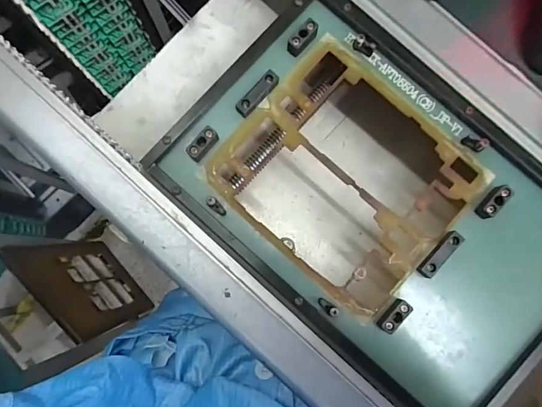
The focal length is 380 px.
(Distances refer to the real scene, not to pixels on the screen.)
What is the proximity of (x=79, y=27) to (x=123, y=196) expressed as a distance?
1.365ft

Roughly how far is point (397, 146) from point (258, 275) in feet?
0.76

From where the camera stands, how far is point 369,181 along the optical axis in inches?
17.80

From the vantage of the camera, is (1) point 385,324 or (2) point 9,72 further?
(2) point 9,72

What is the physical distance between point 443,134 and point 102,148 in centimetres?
30.6

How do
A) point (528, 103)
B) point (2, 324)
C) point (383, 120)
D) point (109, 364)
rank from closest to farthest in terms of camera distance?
point (109, 364), point (528, 103), point (383, 120), point (2, 324)

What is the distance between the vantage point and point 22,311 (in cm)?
107.7

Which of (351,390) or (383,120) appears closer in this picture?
(351,390)

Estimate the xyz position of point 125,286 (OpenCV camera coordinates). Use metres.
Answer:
(-0.394, 0.228, 1.025)

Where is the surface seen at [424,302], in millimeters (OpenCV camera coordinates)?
(136, 88, 335)

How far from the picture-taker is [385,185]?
44.6 centimetres

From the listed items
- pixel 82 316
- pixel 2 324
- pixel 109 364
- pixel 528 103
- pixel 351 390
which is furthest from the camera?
pixel 2 324

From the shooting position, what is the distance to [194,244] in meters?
0.33

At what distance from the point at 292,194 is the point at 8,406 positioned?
0.32 m

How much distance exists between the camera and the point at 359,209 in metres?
0.44

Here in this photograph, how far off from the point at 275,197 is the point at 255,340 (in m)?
0.18

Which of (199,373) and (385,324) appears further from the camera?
(199,373)

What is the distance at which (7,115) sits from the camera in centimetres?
34.6

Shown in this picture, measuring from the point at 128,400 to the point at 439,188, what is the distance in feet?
1.04

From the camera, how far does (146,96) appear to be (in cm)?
47.3

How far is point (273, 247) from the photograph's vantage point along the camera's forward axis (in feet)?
1.10

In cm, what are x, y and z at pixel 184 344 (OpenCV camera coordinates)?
(-8.8, 14.5, 38.3)

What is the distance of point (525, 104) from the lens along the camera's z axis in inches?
13.63
